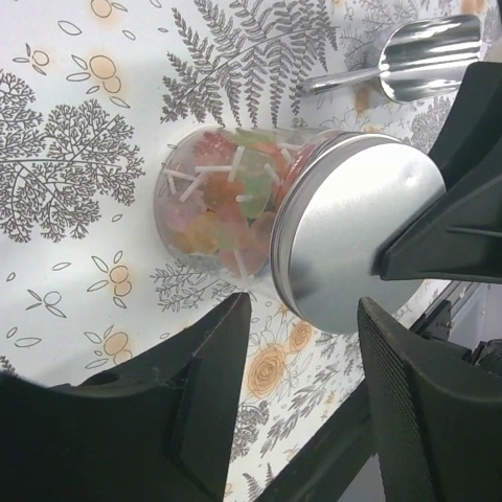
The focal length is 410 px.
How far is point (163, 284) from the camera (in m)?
0.225
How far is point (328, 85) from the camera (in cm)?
27.5
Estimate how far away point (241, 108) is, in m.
0.242
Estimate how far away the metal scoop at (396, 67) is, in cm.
30.6
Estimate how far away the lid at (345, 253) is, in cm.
16.4
